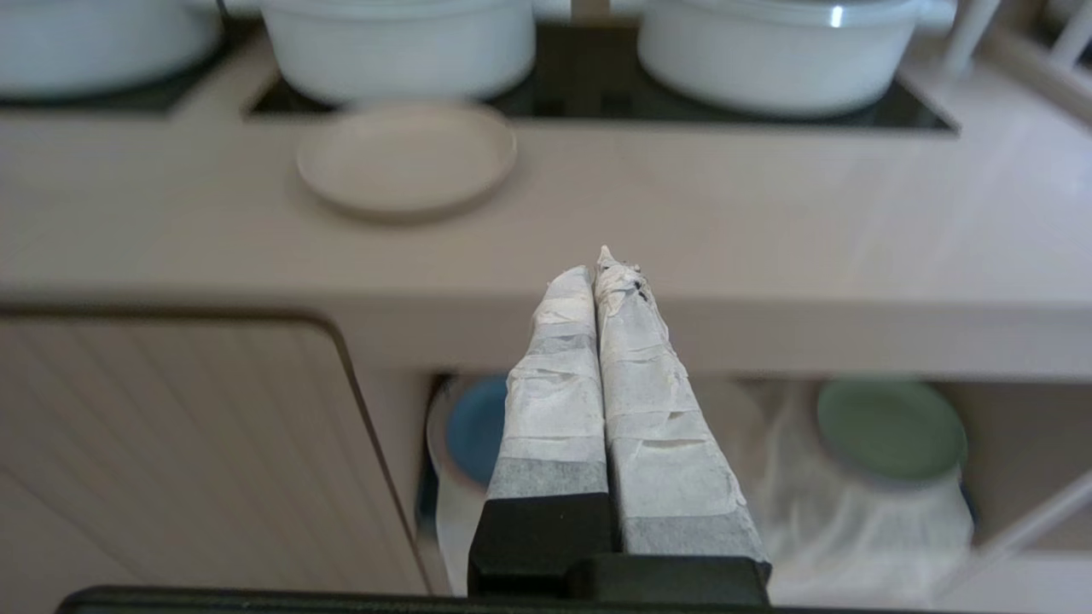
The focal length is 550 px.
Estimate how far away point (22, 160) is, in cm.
51.2
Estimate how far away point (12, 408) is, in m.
0.49
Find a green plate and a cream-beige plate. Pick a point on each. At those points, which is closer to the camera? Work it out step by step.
Green plate: at (892, 431), depth: about 81.0 cm
Cream-beige plate: at (407, 159), depth: about 53.4 cm
Comparison: 53.4 < 81.0
Closer to the camera: cream-beige plate
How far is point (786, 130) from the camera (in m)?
0.60
